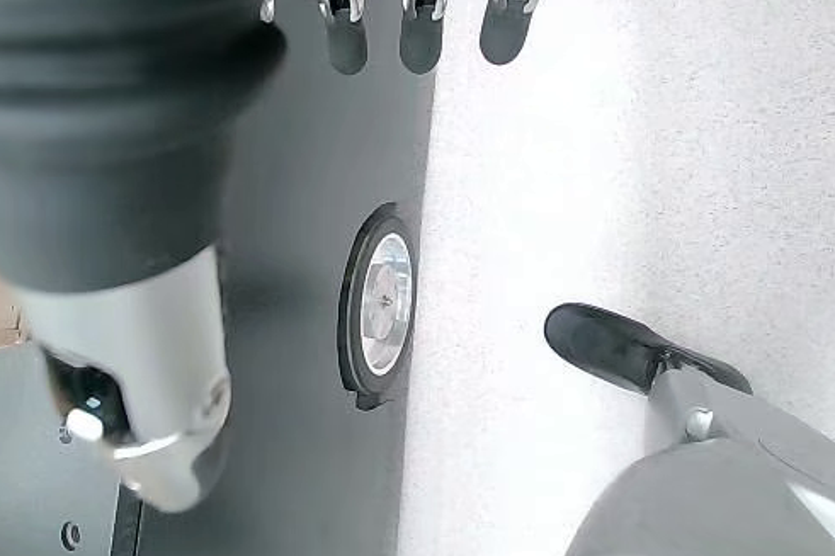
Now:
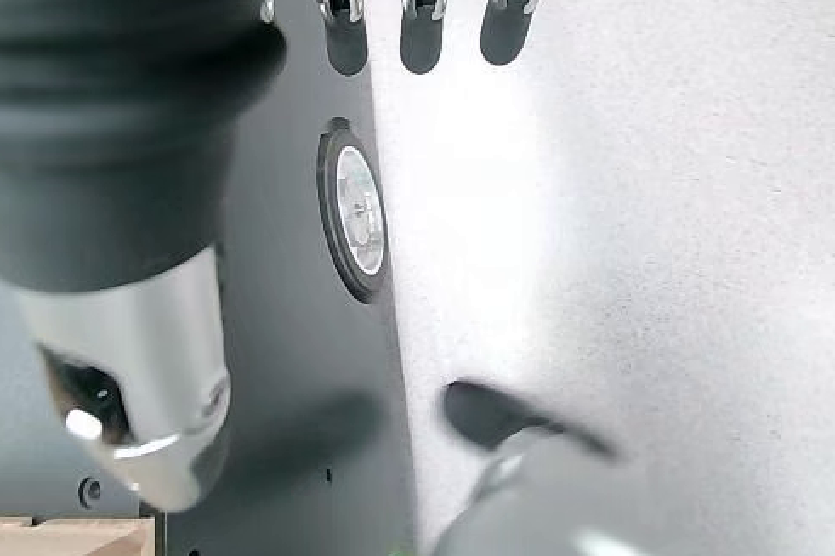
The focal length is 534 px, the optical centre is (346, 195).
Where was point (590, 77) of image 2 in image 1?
[677, 203]
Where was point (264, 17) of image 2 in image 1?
on the gripper
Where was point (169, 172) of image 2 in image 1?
on the gripper
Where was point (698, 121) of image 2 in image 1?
[786, 288]
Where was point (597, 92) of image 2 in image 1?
[680, 222]
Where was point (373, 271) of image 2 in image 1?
[383, 370]
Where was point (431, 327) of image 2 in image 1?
[440, 415]
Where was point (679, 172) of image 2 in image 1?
[746, 339]
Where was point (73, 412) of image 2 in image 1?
on the gripper
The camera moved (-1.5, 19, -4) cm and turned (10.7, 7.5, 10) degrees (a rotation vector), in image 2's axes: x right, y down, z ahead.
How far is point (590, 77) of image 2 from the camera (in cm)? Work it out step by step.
Same point in image 1: (677, 203)
Lens distortion: small
With the camera's turn undone = (677, 203) rotated by (-10.7, -7.5, -10) degrees = (595, 251)
Shift in y = 251 - 77 = 174 px
Pixels from centre = 251 - 195 = 56 px
Depth = (focal length * move down - pixels from centre * move ahead) / shift = (534 * 19 - 56 * (-4)) / 174 = (10146 - (-224)) / 174 = 10370 / 174 = 59.6 cm
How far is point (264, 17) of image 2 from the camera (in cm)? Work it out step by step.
Same point in image 1: it moves with the camera, so can't triangulate
Depth by eye ~ 6.4 cm
